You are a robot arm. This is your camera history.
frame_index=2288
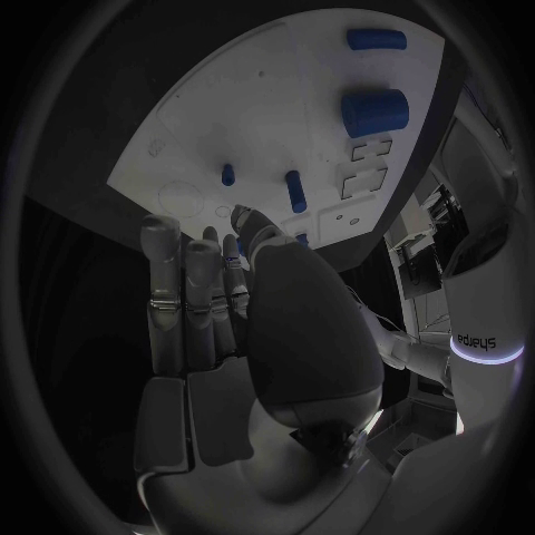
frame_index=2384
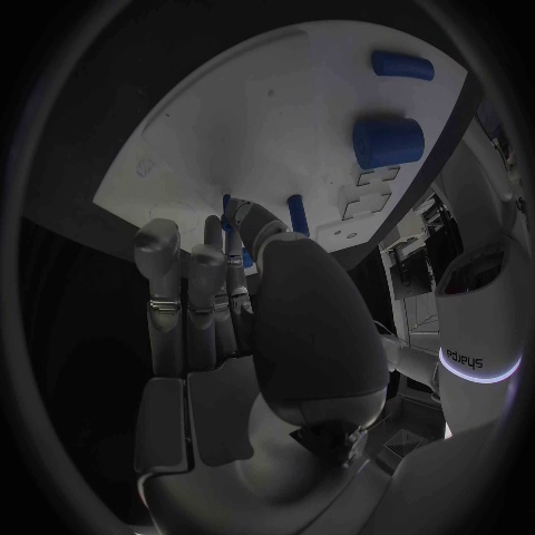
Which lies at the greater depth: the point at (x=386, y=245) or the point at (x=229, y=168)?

point at (x=386, y=245)

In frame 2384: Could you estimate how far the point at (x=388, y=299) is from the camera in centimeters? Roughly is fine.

109

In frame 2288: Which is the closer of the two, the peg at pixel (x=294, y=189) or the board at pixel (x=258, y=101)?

board

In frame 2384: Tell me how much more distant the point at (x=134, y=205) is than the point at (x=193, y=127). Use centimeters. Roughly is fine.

5

